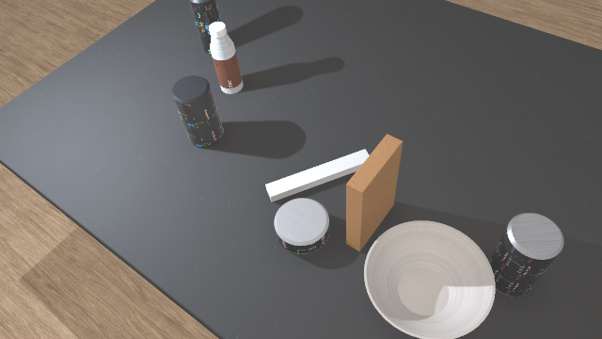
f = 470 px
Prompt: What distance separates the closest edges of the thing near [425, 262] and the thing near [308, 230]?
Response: approx. 0.078 meters

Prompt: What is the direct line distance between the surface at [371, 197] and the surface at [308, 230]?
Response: approx. 0.125 meters

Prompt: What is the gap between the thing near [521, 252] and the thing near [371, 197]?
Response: approx. 0.164 meters

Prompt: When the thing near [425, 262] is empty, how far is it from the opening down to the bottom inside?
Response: approx. 0.052 meters

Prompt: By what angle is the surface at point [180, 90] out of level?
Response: approx. 0 degrees

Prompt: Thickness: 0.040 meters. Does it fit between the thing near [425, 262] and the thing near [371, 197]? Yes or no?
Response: no

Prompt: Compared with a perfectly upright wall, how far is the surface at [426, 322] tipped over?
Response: approx. 44 degrees

